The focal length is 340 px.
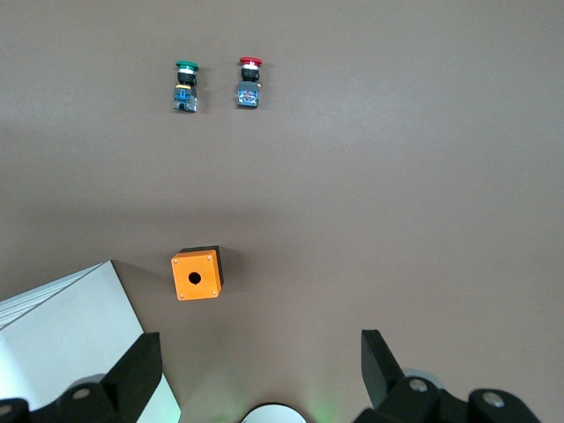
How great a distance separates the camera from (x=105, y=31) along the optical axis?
0.578 meters

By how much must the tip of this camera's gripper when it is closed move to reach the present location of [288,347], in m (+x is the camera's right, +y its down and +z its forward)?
(0.020, 0.210, 0.518)

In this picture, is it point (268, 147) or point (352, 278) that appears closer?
point (268, 147)

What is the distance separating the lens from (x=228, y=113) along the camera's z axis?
0.602 metres

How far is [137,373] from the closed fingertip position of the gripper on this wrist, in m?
0.058

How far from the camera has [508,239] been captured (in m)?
0.638

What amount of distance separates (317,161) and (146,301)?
427mm

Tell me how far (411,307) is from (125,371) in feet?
2.095

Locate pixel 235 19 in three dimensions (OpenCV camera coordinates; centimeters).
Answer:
(-8.2, -32.7, 57.4)

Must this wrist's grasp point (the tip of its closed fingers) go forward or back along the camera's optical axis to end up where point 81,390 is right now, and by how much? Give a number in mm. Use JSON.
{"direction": "back", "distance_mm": 59}

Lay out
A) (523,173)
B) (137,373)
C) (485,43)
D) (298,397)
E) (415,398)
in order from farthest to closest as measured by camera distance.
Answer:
(298,397)
(523,173)
(485,43)
(137,373)
(415,398)

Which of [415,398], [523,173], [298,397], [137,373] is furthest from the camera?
[298,397]

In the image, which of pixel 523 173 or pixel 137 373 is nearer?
pixel 137 373

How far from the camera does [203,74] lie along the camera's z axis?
1.937 ft

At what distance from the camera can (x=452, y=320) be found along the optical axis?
668 millimetres

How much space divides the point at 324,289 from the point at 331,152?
26.0 cm

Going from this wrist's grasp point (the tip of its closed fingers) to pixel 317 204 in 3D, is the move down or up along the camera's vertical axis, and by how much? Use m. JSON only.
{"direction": "up", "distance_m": 0.076}

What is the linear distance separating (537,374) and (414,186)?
471 mm

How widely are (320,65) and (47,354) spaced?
58.9 centimetres

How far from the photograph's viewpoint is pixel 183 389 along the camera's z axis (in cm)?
70.0

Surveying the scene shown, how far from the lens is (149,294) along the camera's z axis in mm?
663

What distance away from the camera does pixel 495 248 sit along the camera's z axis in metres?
0.642

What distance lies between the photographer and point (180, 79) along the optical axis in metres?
0.566

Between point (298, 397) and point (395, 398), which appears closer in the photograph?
point (395, 398)

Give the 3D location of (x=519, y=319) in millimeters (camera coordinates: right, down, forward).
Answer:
(465, 211, 667)

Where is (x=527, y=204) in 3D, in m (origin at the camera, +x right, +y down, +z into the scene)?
(0.451, -0.015, 0.626)

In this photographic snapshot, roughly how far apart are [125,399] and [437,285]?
0.647 meters
